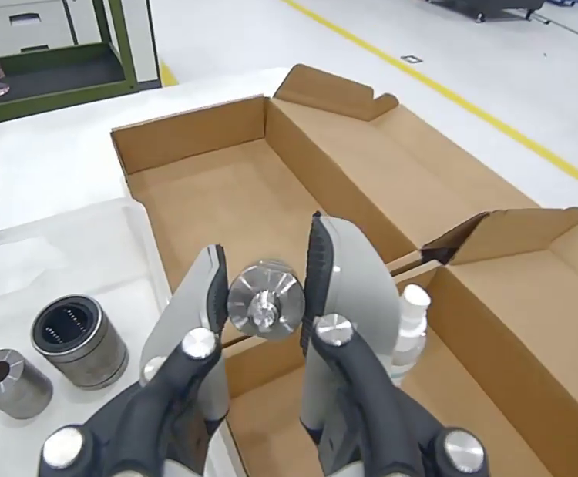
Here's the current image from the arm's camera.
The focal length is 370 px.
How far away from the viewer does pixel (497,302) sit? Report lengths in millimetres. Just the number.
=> 302
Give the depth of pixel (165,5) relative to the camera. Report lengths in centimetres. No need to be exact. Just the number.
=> 290
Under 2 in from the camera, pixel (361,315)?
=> no
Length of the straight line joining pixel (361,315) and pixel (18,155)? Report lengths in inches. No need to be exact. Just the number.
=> 24
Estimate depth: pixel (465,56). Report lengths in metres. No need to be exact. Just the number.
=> 2.61
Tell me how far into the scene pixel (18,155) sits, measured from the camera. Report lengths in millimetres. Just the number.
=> 516
